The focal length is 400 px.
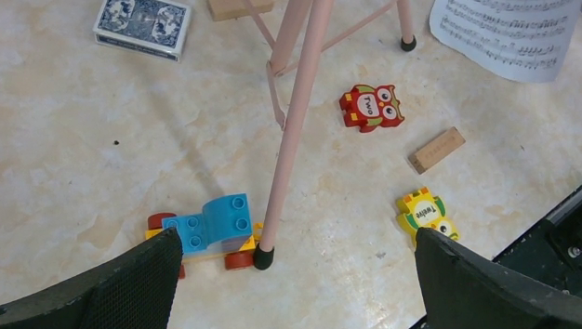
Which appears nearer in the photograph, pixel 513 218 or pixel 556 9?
pixel 513 218

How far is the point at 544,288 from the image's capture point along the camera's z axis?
0.09 metres

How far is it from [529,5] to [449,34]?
0.414 feet

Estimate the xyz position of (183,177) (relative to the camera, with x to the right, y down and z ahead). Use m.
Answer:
(-0.109, 0.014, 0.411)

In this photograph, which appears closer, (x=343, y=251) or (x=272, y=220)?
(x=272, y=220)

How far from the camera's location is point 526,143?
0.53m

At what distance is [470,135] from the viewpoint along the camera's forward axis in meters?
0.52

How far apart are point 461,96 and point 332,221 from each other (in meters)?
0.26

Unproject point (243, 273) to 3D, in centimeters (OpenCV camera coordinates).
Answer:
(-4.7, 10.8, 39.1)

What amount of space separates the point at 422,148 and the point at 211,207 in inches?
11.66

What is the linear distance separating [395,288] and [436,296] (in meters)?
0.32

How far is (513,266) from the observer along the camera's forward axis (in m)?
0.46

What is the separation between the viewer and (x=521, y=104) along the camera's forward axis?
0.55m

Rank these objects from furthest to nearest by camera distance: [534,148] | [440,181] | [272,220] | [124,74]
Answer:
[534,148], [440,181], [124,74], [272,220]

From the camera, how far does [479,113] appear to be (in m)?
0.53

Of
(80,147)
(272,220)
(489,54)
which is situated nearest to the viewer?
(272,220)

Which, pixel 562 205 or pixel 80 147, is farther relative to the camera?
pixel 562 205

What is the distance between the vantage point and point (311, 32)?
266 millimetres

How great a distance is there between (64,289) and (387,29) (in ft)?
1.74

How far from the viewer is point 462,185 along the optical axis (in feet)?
1.59

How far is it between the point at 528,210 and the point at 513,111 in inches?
5.48

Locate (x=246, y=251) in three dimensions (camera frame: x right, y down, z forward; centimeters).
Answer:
(-4.2, 8.3, 38.1)

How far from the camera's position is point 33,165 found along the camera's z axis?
0.38m
